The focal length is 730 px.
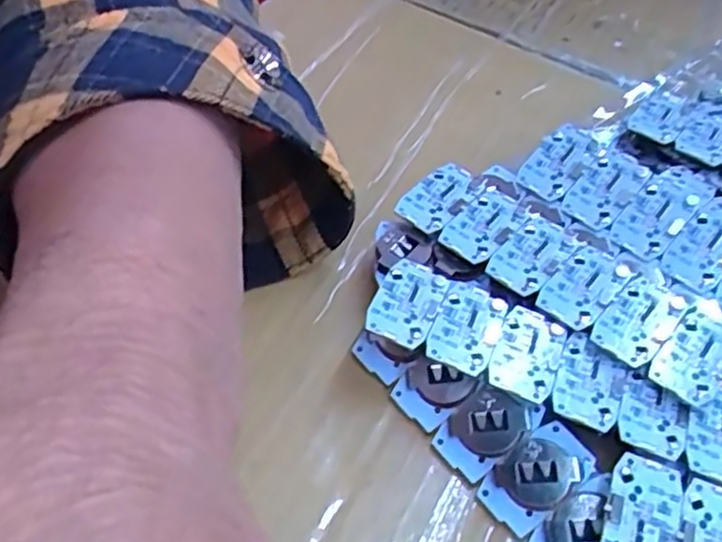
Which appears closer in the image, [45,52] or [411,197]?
[45,52]

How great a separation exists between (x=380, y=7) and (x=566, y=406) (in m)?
0.235

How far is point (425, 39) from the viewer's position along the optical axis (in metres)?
0.338

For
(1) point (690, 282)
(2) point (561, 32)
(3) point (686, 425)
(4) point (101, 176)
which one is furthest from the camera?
(2) point (561, 32)

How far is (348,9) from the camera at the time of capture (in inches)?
14.88

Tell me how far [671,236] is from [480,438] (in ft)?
0.297

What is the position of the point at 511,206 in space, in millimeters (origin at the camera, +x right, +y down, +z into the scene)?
(49, -21, 238)

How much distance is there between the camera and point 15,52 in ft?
0.624

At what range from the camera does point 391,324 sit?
0.668 feet

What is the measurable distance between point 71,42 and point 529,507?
0.544 feet

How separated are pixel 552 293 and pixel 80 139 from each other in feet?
0.442

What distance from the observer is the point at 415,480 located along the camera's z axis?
20.6 centimetres

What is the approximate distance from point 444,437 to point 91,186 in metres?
0.114

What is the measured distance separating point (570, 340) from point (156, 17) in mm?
142

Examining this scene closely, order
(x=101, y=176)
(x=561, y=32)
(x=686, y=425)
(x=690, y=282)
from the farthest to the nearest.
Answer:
(x=561, y=32)
(x=690, y=282)
(x=686, y=425)
(x=101, y=176)

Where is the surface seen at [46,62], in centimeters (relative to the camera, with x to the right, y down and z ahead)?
(-7.6, -5.1, 17.8)

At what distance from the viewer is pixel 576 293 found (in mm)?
215

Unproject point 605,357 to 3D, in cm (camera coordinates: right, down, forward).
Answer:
(6.8, 2.4, 20.5)

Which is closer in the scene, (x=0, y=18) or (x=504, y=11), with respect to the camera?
(x=0, y=18)

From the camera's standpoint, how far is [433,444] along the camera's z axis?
205mm

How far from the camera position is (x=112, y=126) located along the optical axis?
0.546 feet

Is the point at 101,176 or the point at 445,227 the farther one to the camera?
the point at 445,227

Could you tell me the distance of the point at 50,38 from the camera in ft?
0.607
